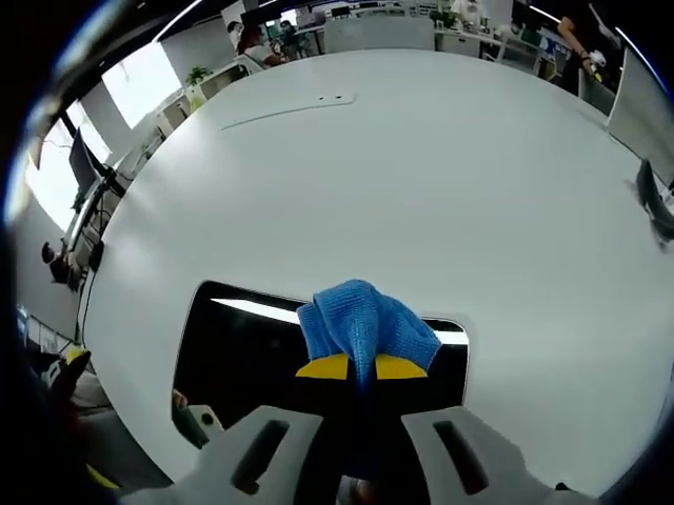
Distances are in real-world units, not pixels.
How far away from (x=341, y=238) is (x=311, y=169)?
10.1 centimetres

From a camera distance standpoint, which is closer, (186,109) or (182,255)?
(182,255)

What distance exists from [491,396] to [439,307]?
76 mm

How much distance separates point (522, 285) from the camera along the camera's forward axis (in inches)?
5.18

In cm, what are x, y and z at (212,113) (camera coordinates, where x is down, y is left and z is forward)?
(-45.3, 42.9, 48.9)

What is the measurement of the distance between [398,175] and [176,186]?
0.372 m

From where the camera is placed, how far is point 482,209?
168mm

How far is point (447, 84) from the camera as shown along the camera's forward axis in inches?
12.68

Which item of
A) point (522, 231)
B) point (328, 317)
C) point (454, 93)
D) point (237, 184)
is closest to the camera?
point (328, 317)

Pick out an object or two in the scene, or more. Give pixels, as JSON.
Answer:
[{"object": "mirror", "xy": [242, 347]}]

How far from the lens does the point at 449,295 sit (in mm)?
141

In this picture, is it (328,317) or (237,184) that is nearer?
(328,317)

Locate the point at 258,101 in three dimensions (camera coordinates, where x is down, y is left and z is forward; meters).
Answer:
(-0.381, 0.221, 0.412)

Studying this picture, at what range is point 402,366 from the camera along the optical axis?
0.090 m

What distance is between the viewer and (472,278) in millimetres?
143

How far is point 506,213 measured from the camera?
16.3 centimetres

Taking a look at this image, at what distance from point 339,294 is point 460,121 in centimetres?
29.9

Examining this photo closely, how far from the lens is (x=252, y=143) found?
11.51 inches
